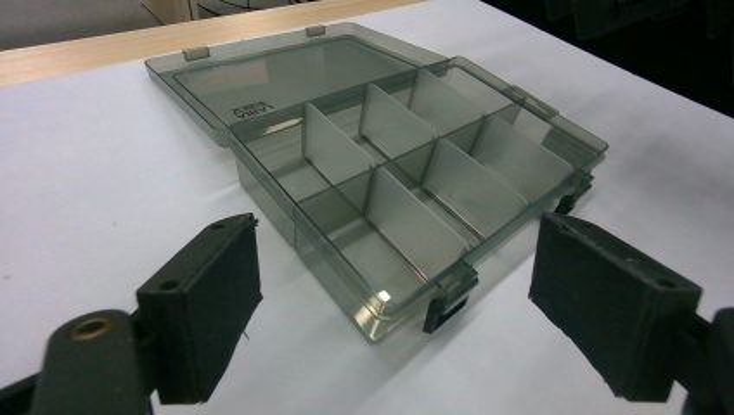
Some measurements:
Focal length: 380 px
Distance of the black latch at x=449, y=300 from the lens? 15.8 cm
Checking: how far is the spot at x=676, y=177 from my camera right now? 30.4 cm
What is the depth value of the spot at x=483, y=116? 23.8 cm
